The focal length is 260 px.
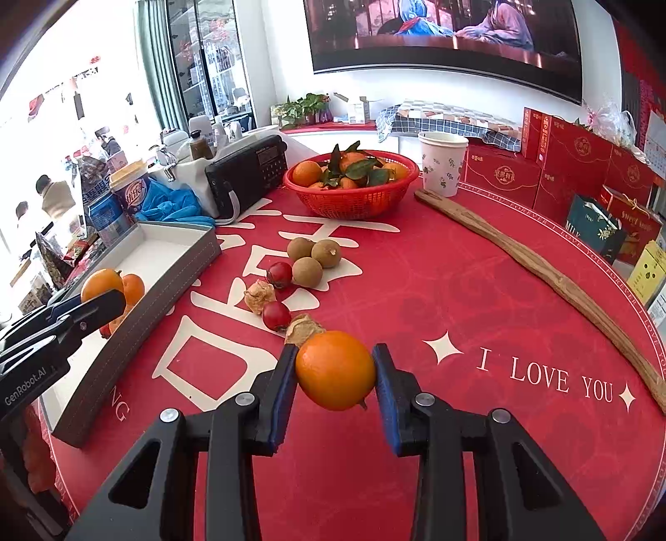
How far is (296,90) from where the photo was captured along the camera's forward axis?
5.159 ft

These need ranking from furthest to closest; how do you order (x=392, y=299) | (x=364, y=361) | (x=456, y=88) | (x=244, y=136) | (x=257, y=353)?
1. (x=456, y=88)
2. (x=244, y=136)
3. (x=392, y=299)
4. (x=257, y=353)
5. (x=364, y=361)

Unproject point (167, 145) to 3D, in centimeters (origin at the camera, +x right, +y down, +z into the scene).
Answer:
(-25.1, -20.9, 28.2)

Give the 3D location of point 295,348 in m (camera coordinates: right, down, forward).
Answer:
(-0.017, 0.028, 0.110)

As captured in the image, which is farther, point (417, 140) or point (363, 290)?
point (417, 140)

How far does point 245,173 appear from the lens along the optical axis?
0.328 metres

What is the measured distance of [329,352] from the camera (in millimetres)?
99

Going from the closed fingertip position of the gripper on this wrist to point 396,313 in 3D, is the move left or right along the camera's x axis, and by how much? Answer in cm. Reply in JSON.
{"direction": "right", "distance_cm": 4.5}

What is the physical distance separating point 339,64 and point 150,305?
6.072 ft

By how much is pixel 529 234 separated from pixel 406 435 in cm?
30.3

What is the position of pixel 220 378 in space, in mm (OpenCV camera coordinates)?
(-83, 67, 164)

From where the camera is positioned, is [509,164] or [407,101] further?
[407,101]

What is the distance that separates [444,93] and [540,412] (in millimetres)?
1821

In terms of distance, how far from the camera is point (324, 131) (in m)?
1.468

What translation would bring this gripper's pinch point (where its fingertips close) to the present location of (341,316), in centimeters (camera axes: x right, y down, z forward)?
(0.4, -1.2, 6.6)

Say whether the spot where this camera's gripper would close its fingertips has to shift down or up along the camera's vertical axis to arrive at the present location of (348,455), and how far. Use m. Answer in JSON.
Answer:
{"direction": "down", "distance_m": 0.059}

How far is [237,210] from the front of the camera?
31.4 cm

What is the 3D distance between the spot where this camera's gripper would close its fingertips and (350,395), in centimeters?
3.7

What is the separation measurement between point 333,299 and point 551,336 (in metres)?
0.188

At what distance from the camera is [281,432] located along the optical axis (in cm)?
7.0

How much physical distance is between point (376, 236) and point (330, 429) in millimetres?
196

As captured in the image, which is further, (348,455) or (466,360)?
(466,360)

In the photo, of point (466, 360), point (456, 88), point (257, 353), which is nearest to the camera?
point (466, 360)

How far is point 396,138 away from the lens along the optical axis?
133.3 cm

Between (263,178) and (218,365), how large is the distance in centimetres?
29.7

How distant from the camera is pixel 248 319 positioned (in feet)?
0.664

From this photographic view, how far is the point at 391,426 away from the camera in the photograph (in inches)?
2.68
